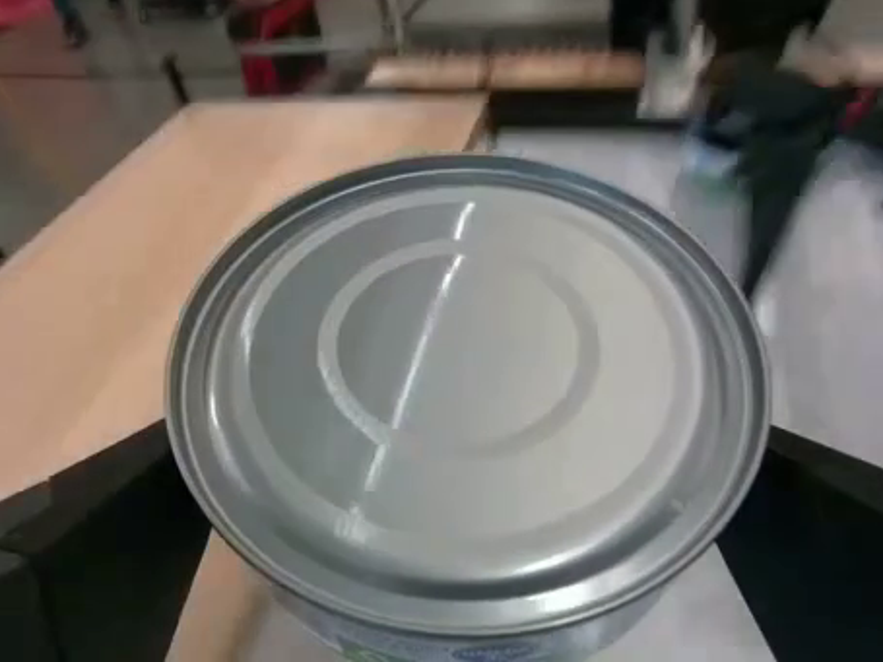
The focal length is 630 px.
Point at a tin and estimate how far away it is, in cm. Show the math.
Pixel: (468, 395)
Edges: (278, 210), (658, 590)
Size in the image = sqrt((658 - 278)^2 + (590 - 210)^2) = 537 px
True size: about 7.9 cm
Depth = focal length * true size / size in the image = 630 * 7.9 / 537 = 9.3 cm
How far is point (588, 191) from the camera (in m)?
0.102
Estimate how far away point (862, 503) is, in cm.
7.0
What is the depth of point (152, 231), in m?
0.298
